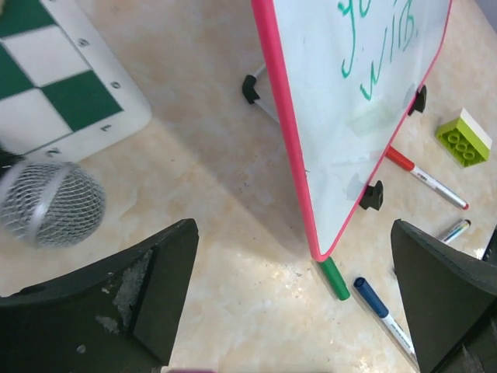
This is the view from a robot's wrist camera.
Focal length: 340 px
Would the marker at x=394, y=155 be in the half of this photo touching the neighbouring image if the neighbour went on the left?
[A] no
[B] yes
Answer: [A] no
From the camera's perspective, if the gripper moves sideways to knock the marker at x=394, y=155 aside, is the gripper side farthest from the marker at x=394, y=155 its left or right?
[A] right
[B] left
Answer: [B] left
